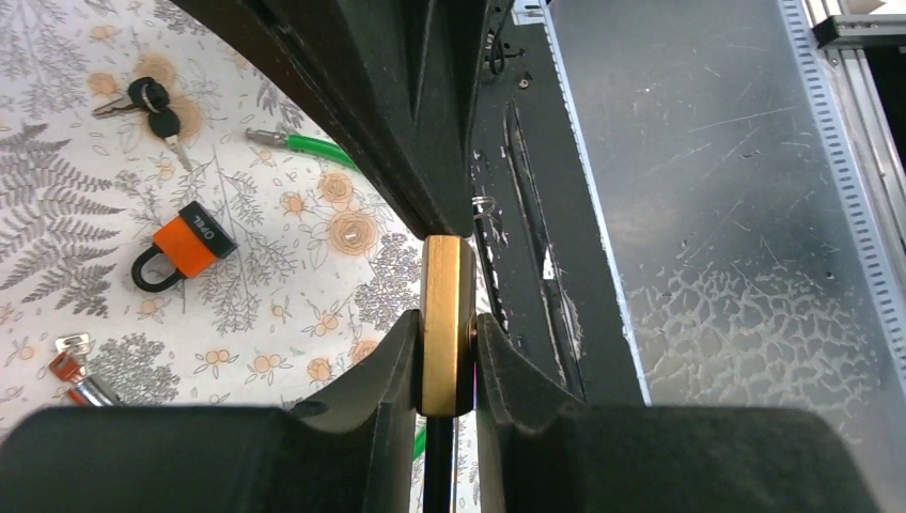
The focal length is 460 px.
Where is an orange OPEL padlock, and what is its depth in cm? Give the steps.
Location: (193, 241)
Edge pixels: (157, 232), (195, 275)
Size in the image = sqrt((195 - 157)^2 + (275 - 232)^2) = 57 px
Physical size: about 4.2 cm
Depth = focal length * physical size / size in the image = 460 * 4.2 / 57 = 33.9 cm
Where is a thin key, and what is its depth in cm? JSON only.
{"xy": [165, 123], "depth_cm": 36.4}
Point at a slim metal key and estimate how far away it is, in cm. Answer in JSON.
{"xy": [145, 96], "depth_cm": 35.1}
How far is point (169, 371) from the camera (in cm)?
34.2
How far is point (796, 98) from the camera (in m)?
0.562
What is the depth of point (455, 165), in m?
0.136
